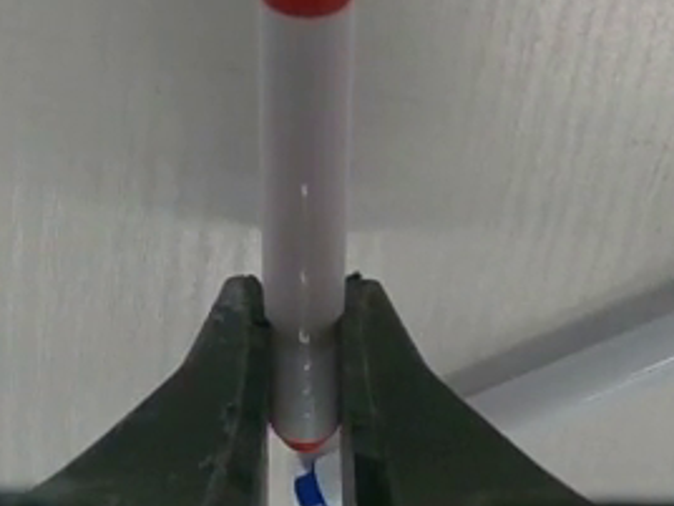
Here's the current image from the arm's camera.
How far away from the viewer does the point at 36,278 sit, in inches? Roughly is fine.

The depth is 7 in.

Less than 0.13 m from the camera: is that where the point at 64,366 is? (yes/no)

No.

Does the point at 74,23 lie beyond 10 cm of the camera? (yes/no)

Yes.

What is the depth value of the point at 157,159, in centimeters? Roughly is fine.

17 cm from the camera.

